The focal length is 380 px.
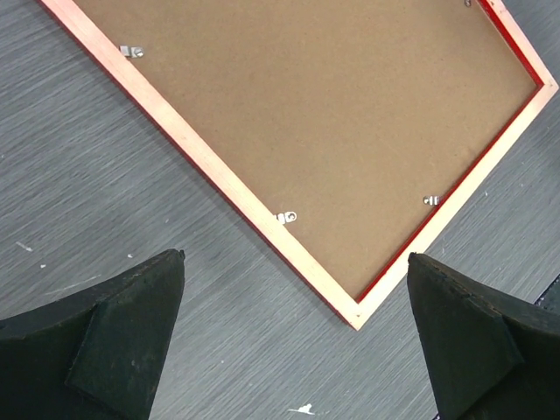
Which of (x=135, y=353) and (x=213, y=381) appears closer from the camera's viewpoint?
(x=135, y=353)

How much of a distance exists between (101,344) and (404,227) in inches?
11.38

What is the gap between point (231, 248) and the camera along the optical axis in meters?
0.302

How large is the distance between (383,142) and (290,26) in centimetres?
12.5

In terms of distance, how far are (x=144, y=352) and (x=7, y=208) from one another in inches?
8.40

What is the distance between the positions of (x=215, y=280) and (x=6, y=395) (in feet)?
0.778

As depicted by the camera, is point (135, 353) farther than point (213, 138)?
No

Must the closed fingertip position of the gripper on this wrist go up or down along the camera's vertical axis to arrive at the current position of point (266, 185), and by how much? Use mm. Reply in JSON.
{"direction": "up", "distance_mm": 39}

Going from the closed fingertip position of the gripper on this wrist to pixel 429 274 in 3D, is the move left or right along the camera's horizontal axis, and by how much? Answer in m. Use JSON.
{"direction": "right", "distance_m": 0.043}

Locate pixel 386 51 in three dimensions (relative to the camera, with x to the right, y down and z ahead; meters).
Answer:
(0.096, -0.144, 0.337)

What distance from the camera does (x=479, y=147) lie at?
0.360 meters

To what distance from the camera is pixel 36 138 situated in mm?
271

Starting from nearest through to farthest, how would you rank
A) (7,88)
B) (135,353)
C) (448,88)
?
(135,353) → (7,88) → (448,88)

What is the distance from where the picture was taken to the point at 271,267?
0.310 meters

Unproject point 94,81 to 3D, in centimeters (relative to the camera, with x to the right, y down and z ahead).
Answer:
(-13.5, -9.4, 28.2)

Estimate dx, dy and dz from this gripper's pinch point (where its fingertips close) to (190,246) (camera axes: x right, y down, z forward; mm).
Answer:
(-74, 9, 145)

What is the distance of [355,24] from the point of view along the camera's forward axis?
329mm

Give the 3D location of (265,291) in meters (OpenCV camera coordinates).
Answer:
(-0.011, 0.066, 0.307)

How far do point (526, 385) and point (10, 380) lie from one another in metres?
0.091

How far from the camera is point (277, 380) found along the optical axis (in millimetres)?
307

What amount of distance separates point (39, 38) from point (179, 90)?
100 millimetres

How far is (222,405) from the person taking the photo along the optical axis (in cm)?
29.5

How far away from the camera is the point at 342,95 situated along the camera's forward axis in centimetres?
32.3

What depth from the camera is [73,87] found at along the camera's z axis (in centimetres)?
27.9

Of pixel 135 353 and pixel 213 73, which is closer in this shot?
pixel 135 353

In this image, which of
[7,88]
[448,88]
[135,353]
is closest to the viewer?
[135,353]

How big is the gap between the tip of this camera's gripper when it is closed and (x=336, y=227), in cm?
17.3
